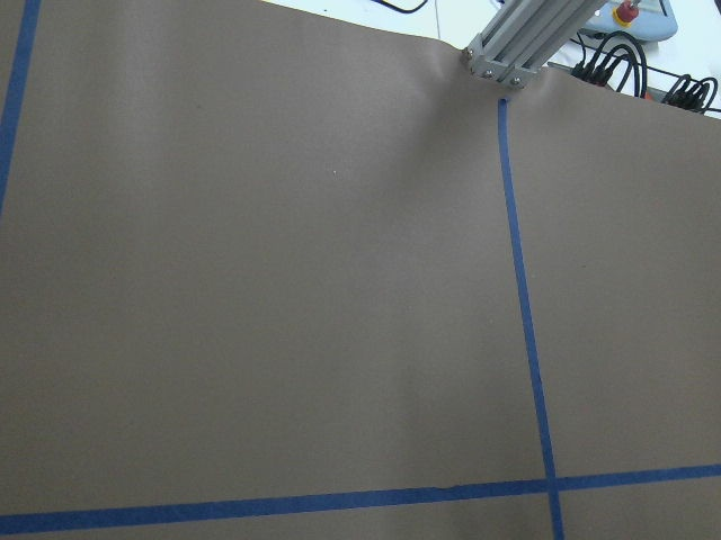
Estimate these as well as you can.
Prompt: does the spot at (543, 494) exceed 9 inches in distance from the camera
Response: Yes

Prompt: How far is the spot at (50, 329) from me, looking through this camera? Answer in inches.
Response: It's roughly 12.6 inches from the lens.

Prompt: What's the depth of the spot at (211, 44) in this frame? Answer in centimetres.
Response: The depth is 41.6 centimetres.

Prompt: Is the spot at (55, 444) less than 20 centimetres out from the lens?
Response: No

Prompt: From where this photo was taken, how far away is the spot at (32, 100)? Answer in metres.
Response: Depth: 0.354 metres.

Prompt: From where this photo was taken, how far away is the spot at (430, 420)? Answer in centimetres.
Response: 38.9 centimetres from the camera.

